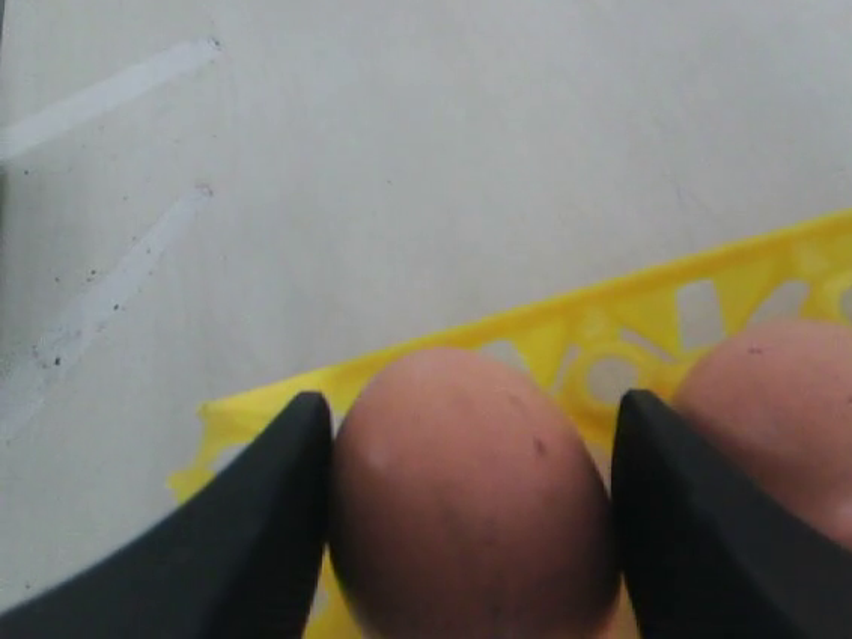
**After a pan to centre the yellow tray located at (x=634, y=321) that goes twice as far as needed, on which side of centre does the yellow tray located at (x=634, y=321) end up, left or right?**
Left.

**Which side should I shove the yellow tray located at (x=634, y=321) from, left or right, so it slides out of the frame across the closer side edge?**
Left.

